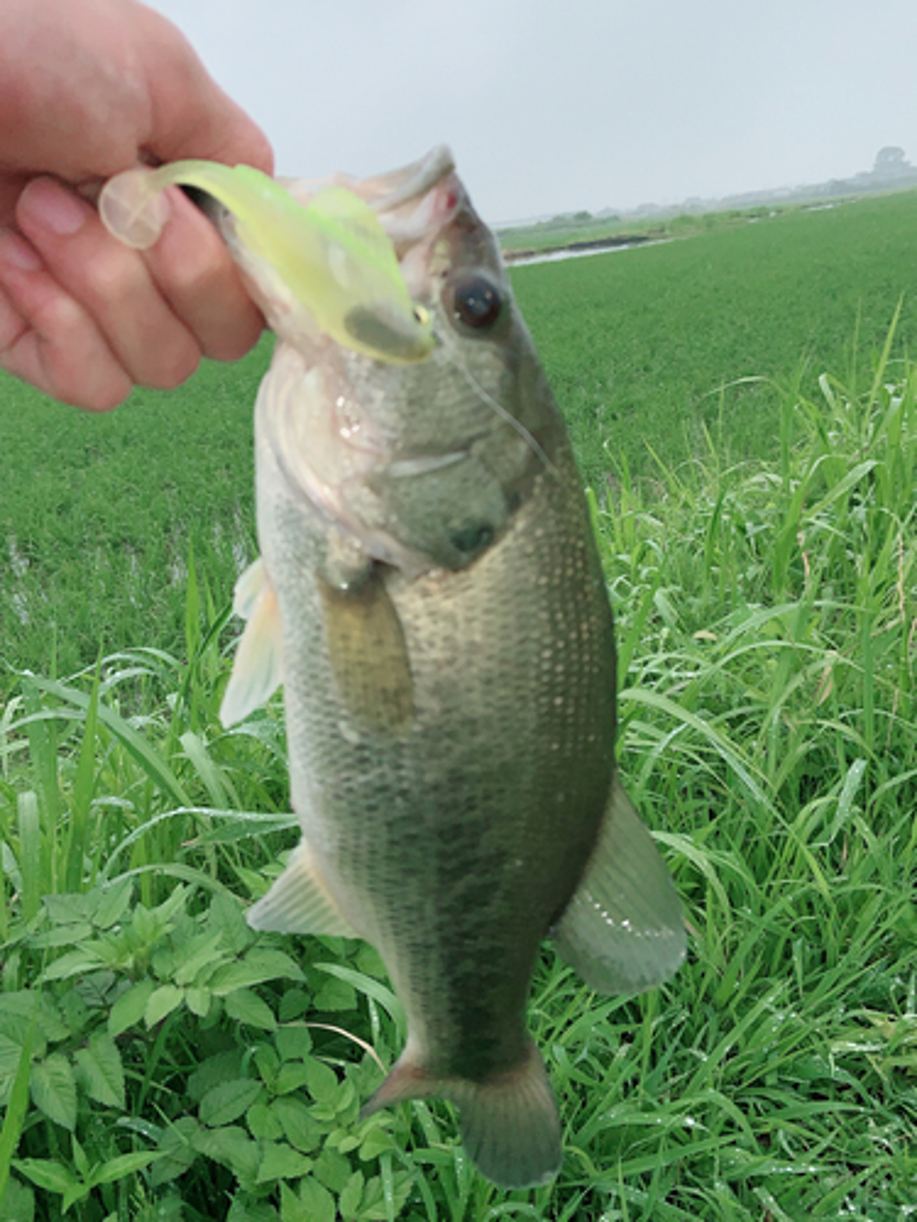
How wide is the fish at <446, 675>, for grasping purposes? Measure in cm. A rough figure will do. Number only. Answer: 12
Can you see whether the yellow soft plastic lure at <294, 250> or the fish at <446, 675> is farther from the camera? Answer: fish
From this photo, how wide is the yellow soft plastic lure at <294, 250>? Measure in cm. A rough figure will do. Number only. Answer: 3
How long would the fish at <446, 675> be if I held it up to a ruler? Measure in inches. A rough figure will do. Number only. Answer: 12
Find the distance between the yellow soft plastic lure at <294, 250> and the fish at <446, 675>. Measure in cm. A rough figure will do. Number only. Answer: 13
